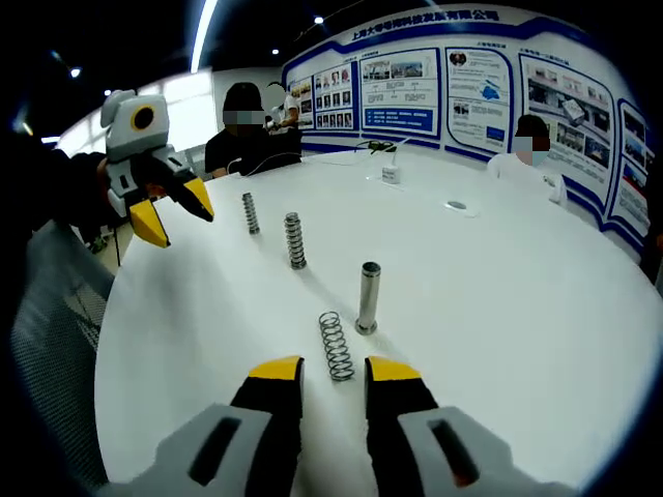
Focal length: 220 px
Camera-to-spot at column 453, row 230 range?
That's 0.285 m.
At what distance from the camera does the spot at column 238, row 284 appear?
It's roughly 0.203 m from the lens.
what depth is the spot at column 413, row 142 at
Close to 2.104 m.
